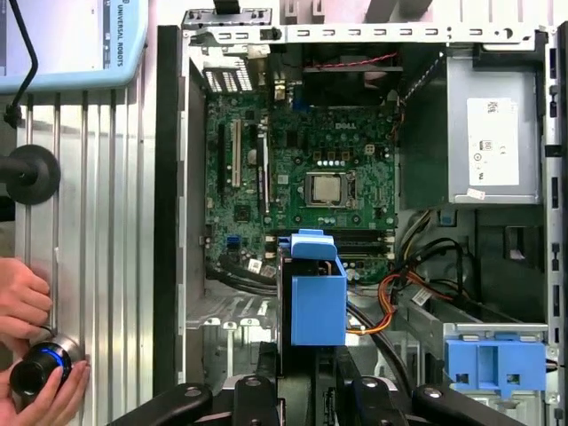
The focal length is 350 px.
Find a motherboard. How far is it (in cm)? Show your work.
Position in the image: (293, 166)
Opposite edges: (206, 180), (394, 194)
Size in the image = sqrt((394 - 206)^2 + (194 - 180)^2) = 189 px
Real size ≈ 24.3 cm
Depth = focal length * real size / size in the image = 350 * 24.3 / 189 = 45.0 cm
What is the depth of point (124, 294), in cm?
47.7
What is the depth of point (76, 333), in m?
0.478
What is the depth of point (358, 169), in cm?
45.2
